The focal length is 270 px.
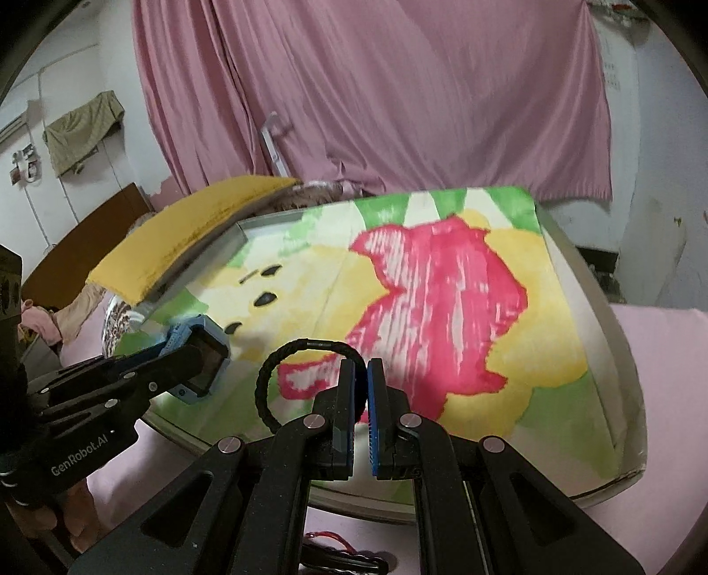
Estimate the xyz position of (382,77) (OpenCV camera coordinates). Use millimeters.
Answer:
(106, -875, 810)

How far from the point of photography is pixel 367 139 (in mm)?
1058

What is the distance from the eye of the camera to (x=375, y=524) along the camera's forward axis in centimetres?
9.3

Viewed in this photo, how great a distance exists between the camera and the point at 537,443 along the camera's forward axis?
0.097 m

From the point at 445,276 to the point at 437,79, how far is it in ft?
3.270

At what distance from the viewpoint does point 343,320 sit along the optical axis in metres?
0.193

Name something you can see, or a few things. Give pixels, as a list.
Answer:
- black braided ring-shaped band (281, 355)
- towel-covered tray (615, 354)

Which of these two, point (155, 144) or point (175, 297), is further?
point (155, 144)

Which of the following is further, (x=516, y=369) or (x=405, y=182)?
(x=405, y=182)

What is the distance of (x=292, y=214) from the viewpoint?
0.973 ft

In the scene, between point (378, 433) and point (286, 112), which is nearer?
point (378, 433)

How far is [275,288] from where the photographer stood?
24.1 cm

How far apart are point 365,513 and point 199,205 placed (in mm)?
722

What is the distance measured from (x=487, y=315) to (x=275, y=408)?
14.8 cm

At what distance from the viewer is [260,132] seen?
3.685 ft

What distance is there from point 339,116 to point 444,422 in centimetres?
124.1

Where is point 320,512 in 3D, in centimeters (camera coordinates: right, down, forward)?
(-1.8, 10.4, 10.1)

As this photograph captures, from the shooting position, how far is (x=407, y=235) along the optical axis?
0.807ft
